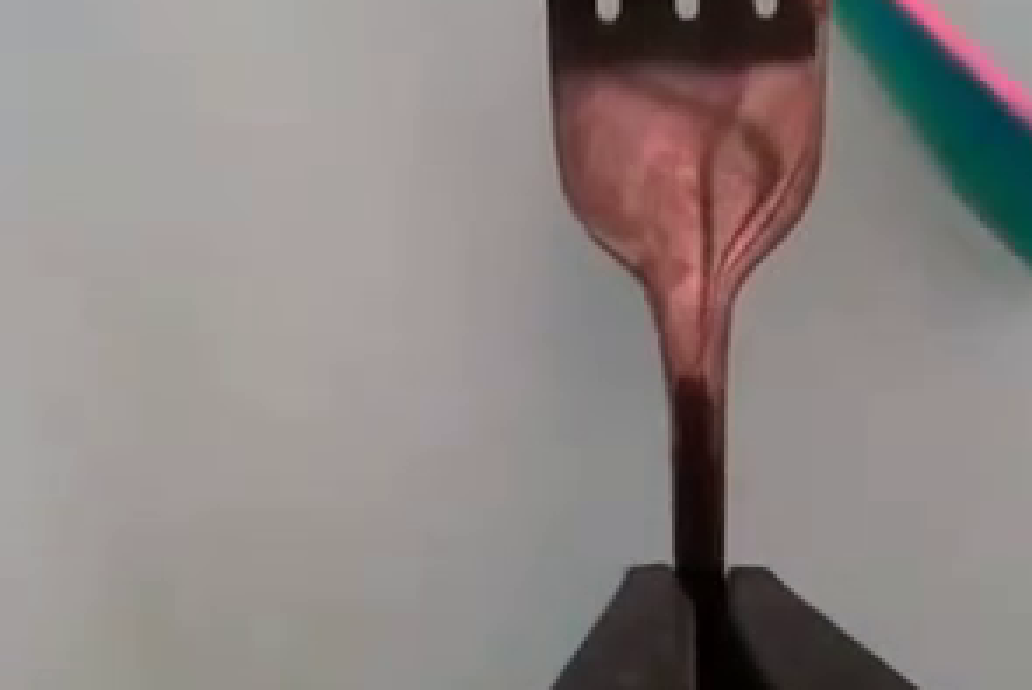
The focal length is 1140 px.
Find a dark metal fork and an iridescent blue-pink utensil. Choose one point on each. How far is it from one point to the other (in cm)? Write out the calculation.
Dark metal fork: at (690, 180), depth: about 10.5 cm
Iridescent blue-pink utensil: at (974, 124), depth: about 14.4 cm
Gap in the image plane: about 4.3 cm
Depth gap = 14.4 - 10.5 = 3.9 cm
Total distance = sqrt(gap in the image plane^2 + depth gap^2) = sqrt(4.3^2 + 3.9^2) = 5.8 cm
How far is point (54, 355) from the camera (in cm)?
14.5
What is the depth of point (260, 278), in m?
0.15
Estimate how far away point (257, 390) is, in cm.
14.6
